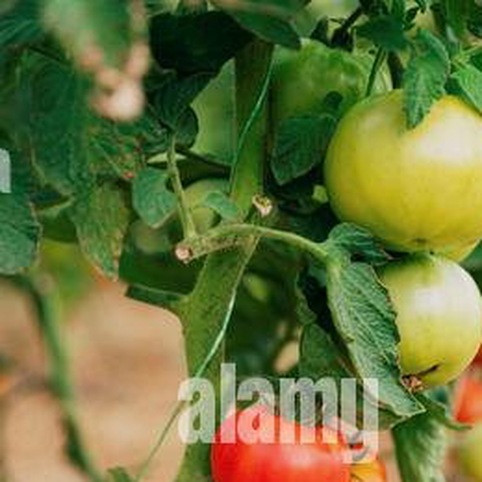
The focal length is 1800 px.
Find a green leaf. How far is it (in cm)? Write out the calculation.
Location: (369, 330)
Edges: (340, 258), (403, 416)
Size in the image = sqrt((403 - 340)^2 + (416 - 258)^2) = 170 px
Real size ≈ 7.9 cm
Depth = focal length * real size / size in the image = 1800 * 7.9 / 170 = 83.6 cm
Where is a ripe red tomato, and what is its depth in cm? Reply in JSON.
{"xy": [279, 468], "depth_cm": 88.9}
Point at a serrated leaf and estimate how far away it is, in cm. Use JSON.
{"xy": [427, 473], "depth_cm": 100.4}
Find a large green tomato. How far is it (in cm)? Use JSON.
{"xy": [421, 173], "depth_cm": 83.7}
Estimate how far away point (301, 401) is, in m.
0.911
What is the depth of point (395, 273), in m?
0.877
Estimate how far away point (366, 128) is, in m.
0.843
